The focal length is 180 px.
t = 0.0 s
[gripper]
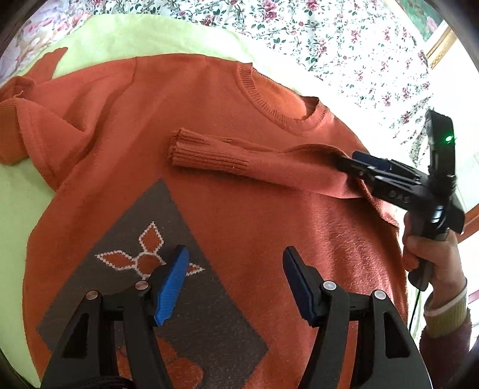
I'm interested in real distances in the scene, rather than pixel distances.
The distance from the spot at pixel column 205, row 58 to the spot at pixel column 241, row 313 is 34 cm.
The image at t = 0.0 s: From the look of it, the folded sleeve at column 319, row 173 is 19 cm from the camera.
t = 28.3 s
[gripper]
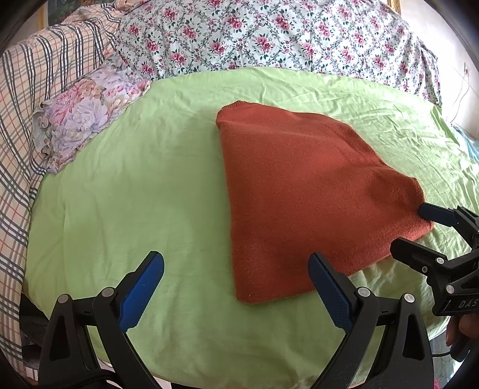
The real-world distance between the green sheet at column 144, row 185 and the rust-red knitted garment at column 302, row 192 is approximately 24 cm.
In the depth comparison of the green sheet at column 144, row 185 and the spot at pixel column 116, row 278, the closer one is the spot at pixel column 116, row 278.
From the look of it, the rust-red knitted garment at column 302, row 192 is 20 cm from the camera.
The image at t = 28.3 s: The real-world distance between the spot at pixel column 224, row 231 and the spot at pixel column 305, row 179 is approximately 11 cm.
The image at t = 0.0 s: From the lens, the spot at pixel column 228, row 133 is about 21 cm away.
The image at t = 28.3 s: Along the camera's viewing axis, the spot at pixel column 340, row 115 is 38 cm out.
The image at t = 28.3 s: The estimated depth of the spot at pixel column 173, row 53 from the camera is 48 cm.
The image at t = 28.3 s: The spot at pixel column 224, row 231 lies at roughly 21 cm from the camera.
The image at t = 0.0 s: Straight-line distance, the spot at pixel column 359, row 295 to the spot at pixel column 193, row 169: 16 cm.
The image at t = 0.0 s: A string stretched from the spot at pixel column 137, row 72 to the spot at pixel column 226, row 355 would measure 33 cm.
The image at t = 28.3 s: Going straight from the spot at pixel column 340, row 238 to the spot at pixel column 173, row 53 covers 72 cm.
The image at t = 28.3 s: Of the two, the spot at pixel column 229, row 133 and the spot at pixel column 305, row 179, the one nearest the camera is the spot at pixel column 305, row 179.
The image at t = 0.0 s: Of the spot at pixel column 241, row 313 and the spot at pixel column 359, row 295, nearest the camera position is the spot at pixel column 359, row 295.
